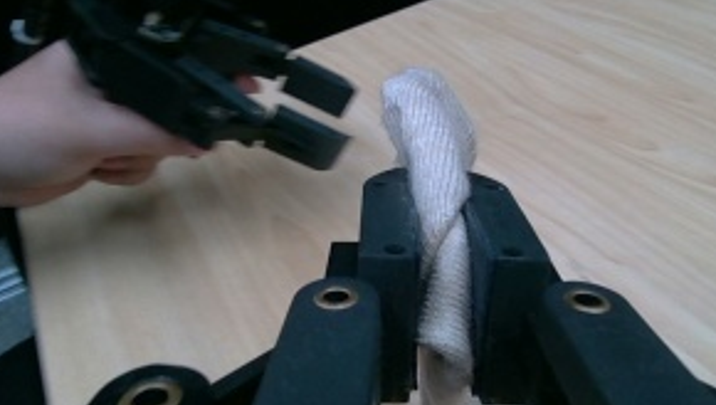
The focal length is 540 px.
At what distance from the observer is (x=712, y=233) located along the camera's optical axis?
0.898ft

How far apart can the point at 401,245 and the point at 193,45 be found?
0.235m

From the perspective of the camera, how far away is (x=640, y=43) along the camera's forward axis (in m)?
0.426

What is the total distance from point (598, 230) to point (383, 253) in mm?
242

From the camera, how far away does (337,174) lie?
0.356m

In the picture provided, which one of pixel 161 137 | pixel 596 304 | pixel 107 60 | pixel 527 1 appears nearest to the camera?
pixel 596 304

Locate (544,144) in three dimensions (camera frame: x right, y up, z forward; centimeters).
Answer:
(12.3, 3.8, 34.8)

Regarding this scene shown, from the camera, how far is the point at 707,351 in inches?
8.91

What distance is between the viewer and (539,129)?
0.359 metres

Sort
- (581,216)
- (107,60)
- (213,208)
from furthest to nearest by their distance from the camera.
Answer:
(213,208), (581,216), (107,60)

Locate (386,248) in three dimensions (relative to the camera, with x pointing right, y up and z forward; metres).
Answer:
(0.004, -0.007, 0.083)

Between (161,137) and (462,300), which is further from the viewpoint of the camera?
(161,137)

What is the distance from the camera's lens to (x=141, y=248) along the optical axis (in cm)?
32.9

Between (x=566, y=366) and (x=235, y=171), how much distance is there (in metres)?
0.330

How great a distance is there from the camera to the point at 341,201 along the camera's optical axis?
335 millimetres

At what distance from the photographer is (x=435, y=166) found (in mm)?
113

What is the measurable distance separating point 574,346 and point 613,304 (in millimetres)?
12

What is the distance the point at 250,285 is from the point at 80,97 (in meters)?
0.124

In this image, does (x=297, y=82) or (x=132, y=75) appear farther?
(x=297, y=82)

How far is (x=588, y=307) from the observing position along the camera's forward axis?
0.072m

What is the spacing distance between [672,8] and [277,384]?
1.757 ft

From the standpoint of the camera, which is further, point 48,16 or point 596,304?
point 48,16

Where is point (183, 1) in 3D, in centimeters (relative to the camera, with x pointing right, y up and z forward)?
(-8.0, 9.3, 25.1)
